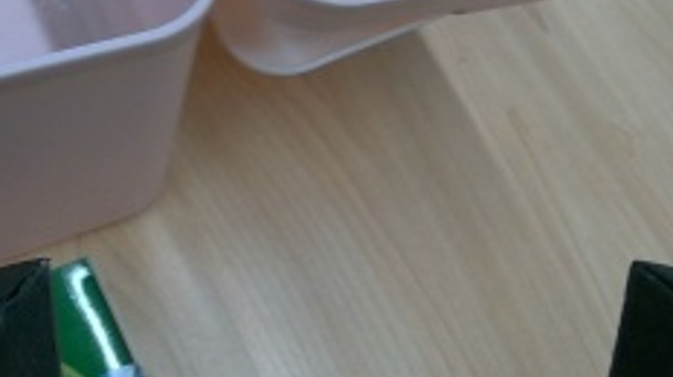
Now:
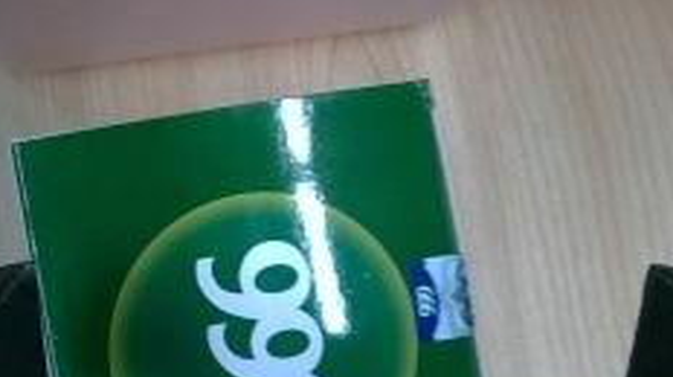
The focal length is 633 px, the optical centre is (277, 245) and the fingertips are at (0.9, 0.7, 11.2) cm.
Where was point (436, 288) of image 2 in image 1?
out of view
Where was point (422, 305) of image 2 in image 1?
out of view
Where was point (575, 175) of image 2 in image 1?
[286, 290]
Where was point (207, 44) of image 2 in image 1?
out of view
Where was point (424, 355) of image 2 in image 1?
out of view
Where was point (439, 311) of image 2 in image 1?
out of view
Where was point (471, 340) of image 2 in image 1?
out of view
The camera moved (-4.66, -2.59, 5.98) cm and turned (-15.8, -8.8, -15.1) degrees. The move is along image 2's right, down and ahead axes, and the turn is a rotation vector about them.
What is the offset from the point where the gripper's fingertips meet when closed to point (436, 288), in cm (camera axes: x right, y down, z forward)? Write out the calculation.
In image 1: out of view, so can't triangulate
Depth ≈ 11.8 cm
Right of the camera = (x - centre x) · depth / focal length = (436 - 277) · 11.8 / 633 = 3.0 cm
Down from the camera = (y - centre y) · depth / focal length = (288 - 245) · 11.8 / 633 = 0.8 cm
From the fingertips = (right, down, depth) - fingertips = (3.0, 0.8, 11.8) - (0.9, 0.7, 11.2) = (2.1, 0.1, 0.6) cm
Is that point where the fingertips would close? maybe
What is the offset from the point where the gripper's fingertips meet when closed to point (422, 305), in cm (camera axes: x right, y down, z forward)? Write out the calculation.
In image 1: out of view, so can't triangulate
Depth ≈ 11.8 cm
Right of the camera = (x - centre x) · depth / focal length = (422 - 277) · 11.8 / 633 = 2.7 cm
Down from the camera = (y - centre y) · depth / focal length = (305 - 245) · 11.8 / 633 = 1.1 cm
From the fingertips = (right, down, depth) - fingertips = (2.7, 1.1, 11.8) - (0.9, 0.7, 11.2) = (1.8, 0.4, 0.6) cm
Is that point where the fingertips would close? yes
